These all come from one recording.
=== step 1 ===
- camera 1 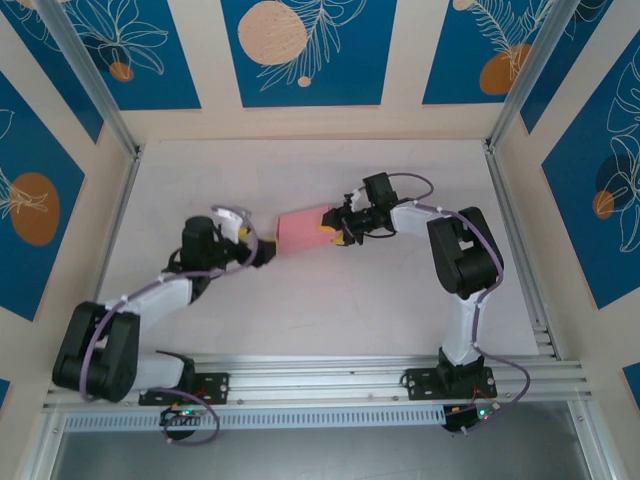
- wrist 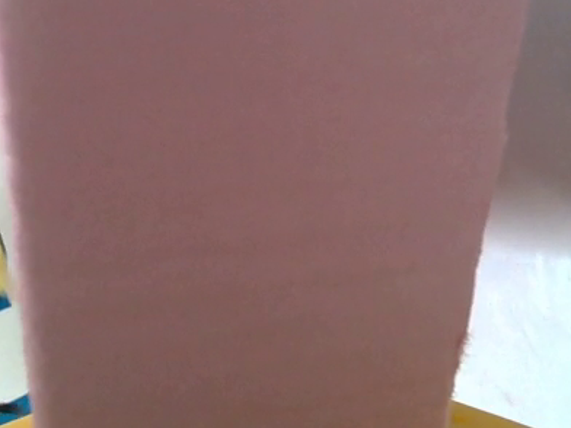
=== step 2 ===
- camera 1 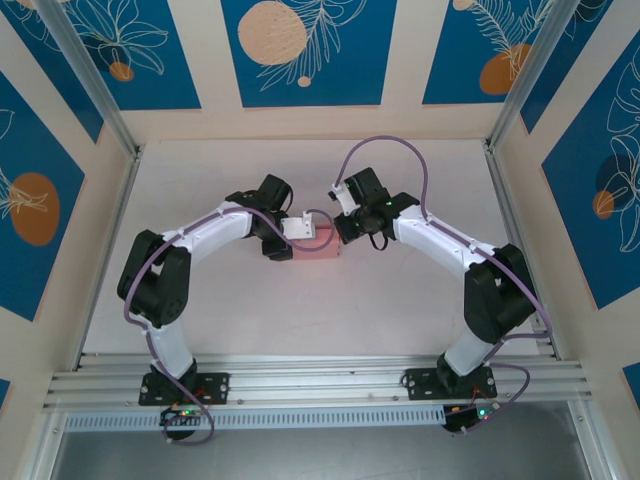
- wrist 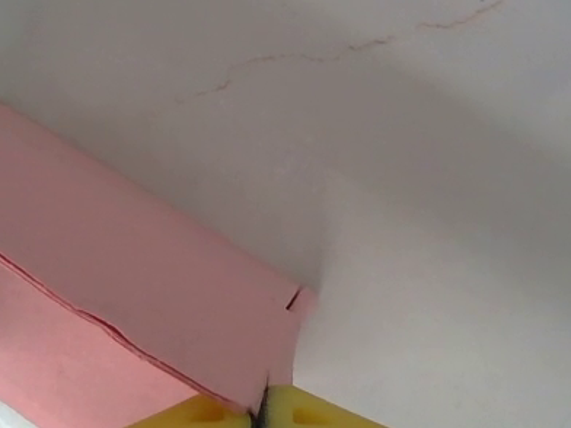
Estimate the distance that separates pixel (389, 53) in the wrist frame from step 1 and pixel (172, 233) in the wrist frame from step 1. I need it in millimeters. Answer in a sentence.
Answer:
As the crow flies, pixel (389, 53) in the wrist frame from step 1 to pixel (172, 233) in the wrist frame from step 1 is 23 millimetres.
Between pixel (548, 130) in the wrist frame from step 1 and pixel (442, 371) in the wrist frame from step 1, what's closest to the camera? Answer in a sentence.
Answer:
Of the two, pixel (548, 130) in the wrist frame from step 1 and pixel (442, 371) in the wrist frame from step 1, the one nearest the camera is pixel (442, 371) in the wrist frame from step 1.
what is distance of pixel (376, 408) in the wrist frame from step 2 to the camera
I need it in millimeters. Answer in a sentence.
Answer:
Pixel (376, 408) in the wrist frame from step 2 lies at roughly 209 millimetres from the camera.
